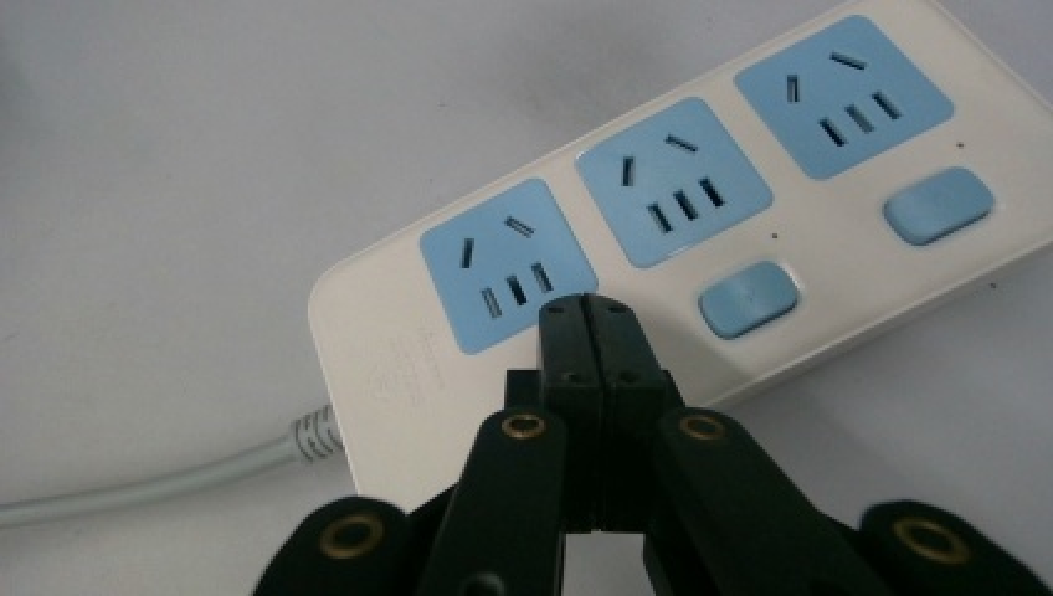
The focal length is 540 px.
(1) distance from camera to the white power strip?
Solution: 4.8 in
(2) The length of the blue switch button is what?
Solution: 0.7 in
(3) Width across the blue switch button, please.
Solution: 0.5 in
